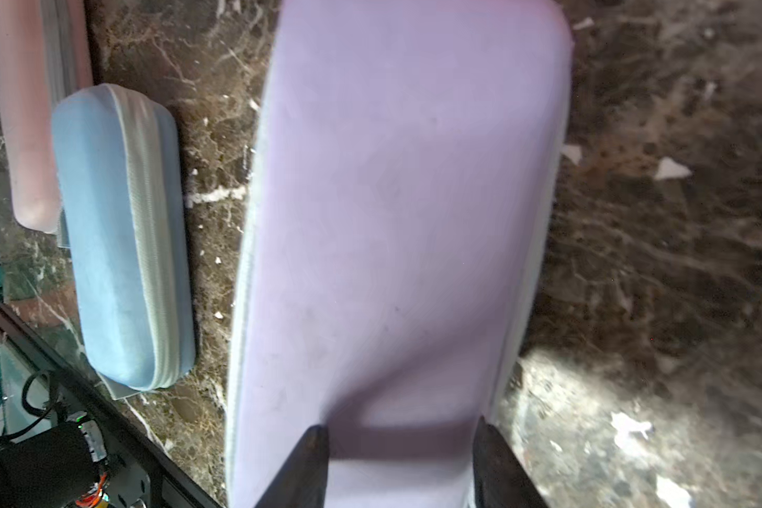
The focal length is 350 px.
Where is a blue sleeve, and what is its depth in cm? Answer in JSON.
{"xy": [117, 243], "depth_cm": 20.0}
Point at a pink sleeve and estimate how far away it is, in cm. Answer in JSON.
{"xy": [36, 80], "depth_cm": 23.2}
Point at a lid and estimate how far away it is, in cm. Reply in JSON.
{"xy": [406, 161], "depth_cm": 8.4}
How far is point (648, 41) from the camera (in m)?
0.105
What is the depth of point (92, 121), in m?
0.191
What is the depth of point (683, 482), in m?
0.115
